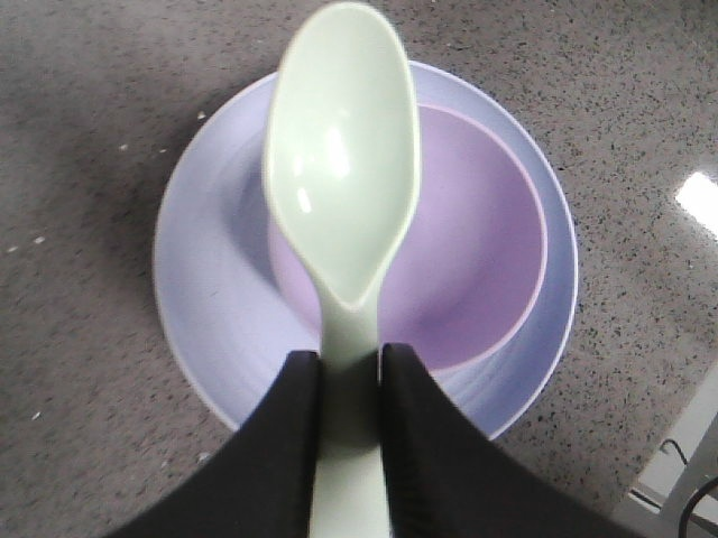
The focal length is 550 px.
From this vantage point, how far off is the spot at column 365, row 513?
I'd say 11.1 cm.

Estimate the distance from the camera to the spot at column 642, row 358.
That's 33.0 cm.

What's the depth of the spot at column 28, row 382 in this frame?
The spot at column 28, row 382 sits about 28.9 cm away.

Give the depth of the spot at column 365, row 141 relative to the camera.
Depth: 12.2 cm.

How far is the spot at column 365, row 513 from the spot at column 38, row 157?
Around 28.9 cm.

